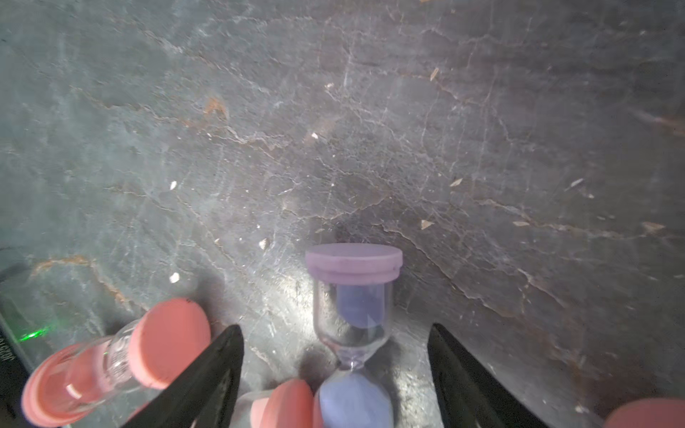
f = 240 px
Up or down relative to the camera picture to get the arm pointing at the pink cap @ (285, 403)?
down
How far does the hand have to reach forward to get level with the pink hourglass @ (111, 362), in cm? Number only.
2.1
Relative to my gripper, is the pink hourglass @ (111, 362) on the left or the right?
left
What's the distance to the pink cap @ (285, 403) from the camera position, in cm? Number only.
11.1
What's the lateral misalignment of the pink cap @ (285, 403) relative to the jaws, in cm? Number only. Count right as positive.
-2.5
